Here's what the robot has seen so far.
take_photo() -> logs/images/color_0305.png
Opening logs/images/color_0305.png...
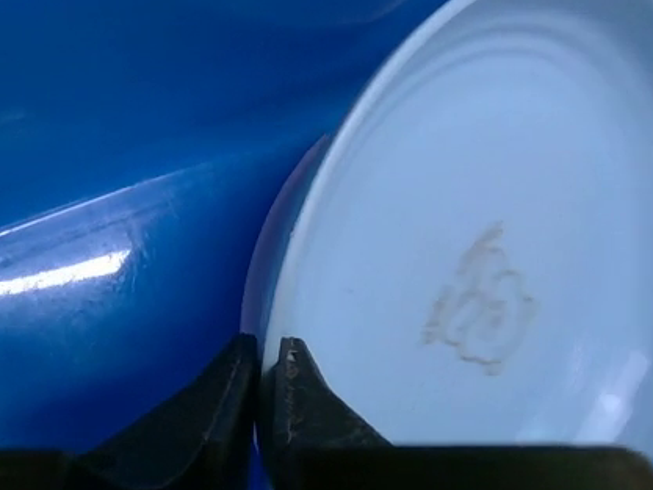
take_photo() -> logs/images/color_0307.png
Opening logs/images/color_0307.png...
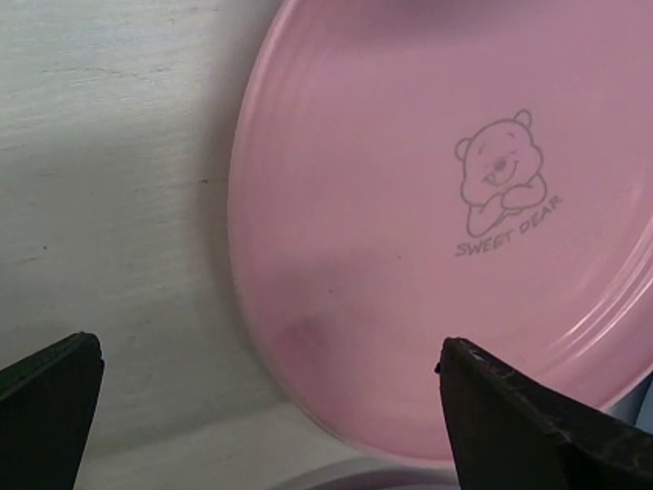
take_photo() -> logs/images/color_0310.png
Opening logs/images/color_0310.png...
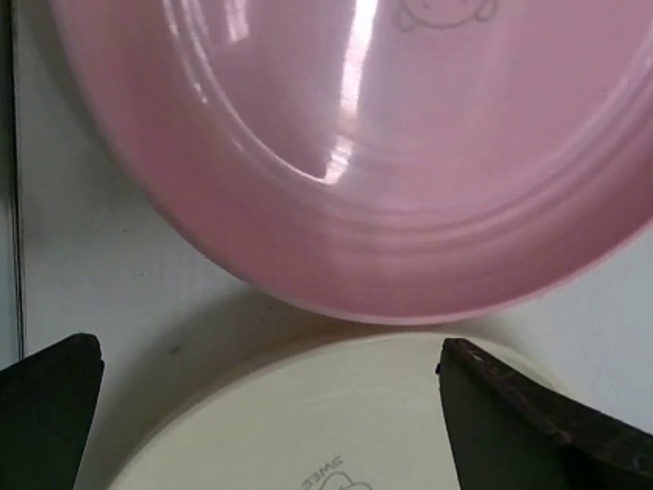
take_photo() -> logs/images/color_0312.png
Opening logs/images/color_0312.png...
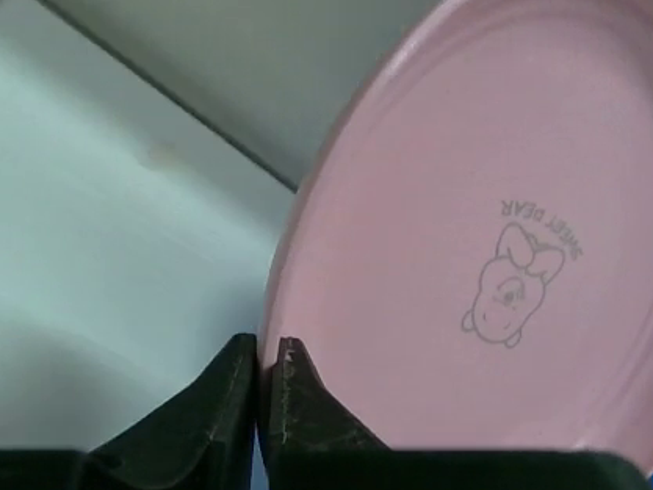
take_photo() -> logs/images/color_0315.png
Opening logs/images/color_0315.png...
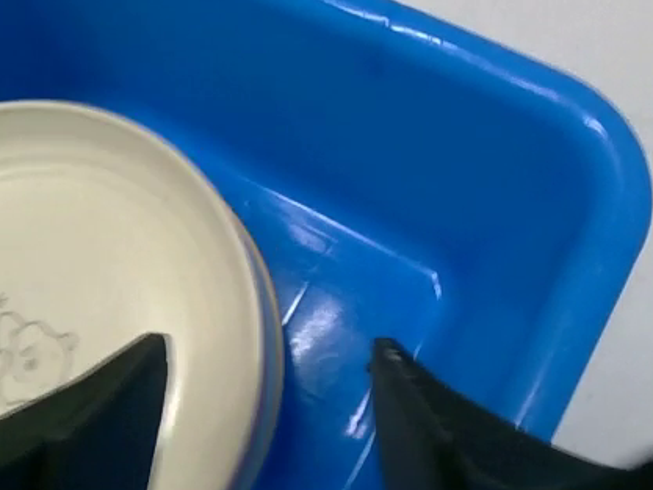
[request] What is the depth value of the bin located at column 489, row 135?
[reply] 0.225 meters from the camera.
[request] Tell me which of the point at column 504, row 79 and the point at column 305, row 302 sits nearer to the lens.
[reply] Going with the point at column 504, row 79.
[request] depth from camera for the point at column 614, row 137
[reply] I'd estimate 0.198 meters.
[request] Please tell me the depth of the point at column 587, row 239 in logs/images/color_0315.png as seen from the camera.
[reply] Roughly 0.190 meters from the viewpoint.
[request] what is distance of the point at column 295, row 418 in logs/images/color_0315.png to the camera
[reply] Approximately 0.285 meters.
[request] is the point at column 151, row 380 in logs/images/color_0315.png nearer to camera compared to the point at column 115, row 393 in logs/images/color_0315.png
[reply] No.
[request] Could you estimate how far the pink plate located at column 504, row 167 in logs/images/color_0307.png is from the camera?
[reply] Somewhere near 0.215 meters.
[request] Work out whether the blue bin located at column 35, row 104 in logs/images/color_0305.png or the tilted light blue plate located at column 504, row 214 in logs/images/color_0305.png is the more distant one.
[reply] It's the tilted light blue plate.
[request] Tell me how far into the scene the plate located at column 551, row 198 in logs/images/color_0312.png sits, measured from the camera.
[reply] I'd estimate 0.191 meters.
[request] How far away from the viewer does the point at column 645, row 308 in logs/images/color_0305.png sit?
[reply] The point at column 645, row 308 in logs/images/color_0305.png sits about 0.248 meters away.
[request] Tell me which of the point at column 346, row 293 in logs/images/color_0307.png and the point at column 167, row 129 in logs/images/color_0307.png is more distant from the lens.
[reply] It's the point at column 346, row 293 in logs/images/color_0307.png.
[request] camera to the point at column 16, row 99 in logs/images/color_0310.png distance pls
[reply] The point at column 16, row 99 in logs/images/color_0310.png sits about 0.154 meters away.
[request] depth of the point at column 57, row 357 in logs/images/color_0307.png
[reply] The camera is 0.122 meters from the point at column 57, row 357 in logs/images/color_0307.png.
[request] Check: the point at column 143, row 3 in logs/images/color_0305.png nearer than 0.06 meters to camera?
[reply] No.
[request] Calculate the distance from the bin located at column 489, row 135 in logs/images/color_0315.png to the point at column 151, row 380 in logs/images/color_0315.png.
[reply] ~0.152 meters
